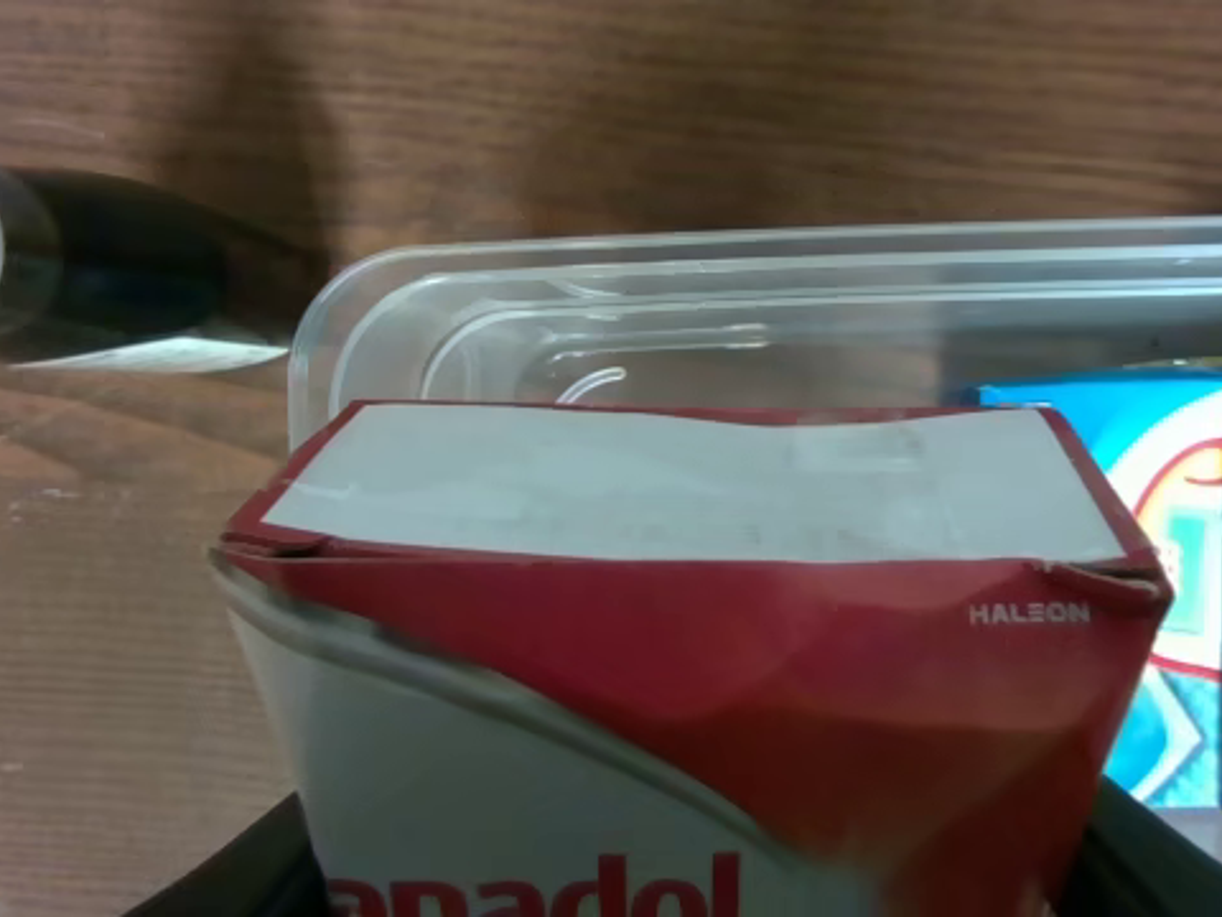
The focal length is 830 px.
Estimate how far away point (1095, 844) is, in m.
0.063
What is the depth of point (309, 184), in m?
0.212
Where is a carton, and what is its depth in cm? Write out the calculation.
Location: (693, 663)
Edge pixels: (250, 659), (1144, 659)
Size in pixels = 1144 - 250 = 894 px
Real size: about 6.5 cm
Depth = focal length * real size / size in pixels = 830 * 6.5 / 894 = 6.0 cm
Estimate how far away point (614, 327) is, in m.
0.214
